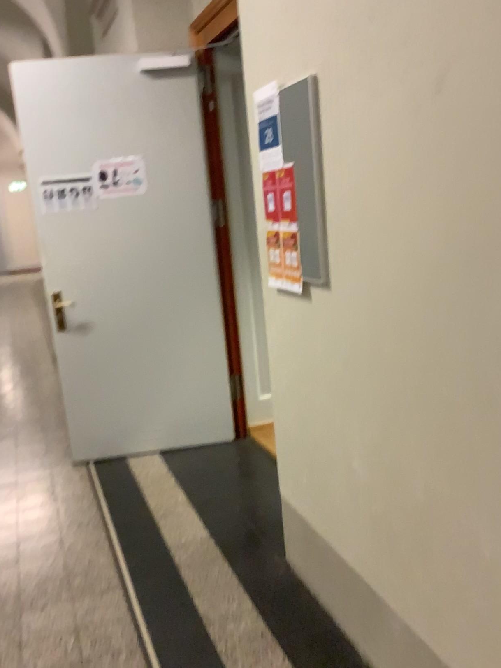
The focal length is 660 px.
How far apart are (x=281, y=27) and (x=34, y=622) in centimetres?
227

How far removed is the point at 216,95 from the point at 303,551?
264 cm

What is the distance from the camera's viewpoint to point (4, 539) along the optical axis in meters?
3.10

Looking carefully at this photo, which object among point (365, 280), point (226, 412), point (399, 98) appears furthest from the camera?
point (226, 412)

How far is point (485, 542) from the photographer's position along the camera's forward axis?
1484 millimetres

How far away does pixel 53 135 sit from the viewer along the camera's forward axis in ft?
12.2

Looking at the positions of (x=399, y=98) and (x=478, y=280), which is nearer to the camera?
(x=478, y=280)

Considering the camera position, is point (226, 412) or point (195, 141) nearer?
point (195, 141)

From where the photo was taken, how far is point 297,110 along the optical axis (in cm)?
206

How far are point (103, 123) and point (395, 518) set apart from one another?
111 inches

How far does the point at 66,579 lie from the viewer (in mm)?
2725

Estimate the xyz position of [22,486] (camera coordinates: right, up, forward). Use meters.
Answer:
(-1.28, -0.86, 3.69)

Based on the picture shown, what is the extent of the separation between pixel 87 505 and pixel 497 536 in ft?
8.01

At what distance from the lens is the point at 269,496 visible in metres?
3.30

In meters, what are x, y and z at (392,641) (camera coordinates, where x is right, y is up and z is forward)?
(0.42, -0.91, 1.98)

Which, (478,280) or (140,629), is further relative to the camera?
(140,629)

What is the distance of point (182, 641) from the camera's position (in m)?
2.28

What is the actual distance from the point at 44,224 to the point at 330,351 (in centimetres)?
234

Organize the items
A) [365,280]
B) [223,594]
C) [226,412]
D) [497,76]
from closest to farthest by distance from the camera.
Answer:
[497,76], [365,280], [223,594], [226,412]

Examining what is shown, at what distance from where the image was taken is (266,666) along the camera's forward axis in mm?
2134

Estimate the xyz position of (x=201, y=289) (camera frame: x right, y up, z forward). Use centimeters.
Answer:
(-30, 27, 401)

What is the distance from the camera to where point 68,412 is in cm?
404

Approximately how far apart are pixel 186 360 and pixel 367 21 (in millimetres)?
2725
